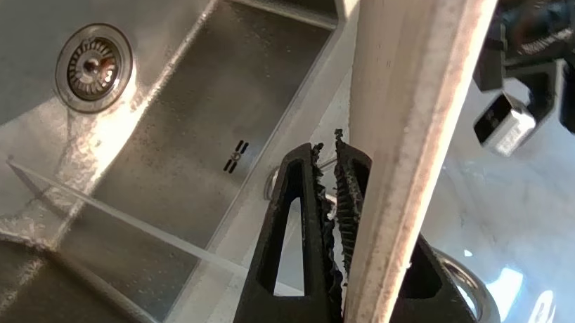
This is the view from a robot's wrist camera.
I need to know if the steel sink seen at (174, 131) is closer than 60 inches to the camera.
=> Yes
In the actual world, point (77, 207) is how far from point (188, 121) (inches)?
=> About 7.3 inches
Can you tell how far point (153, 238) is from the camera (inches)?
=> About 22.8 inches
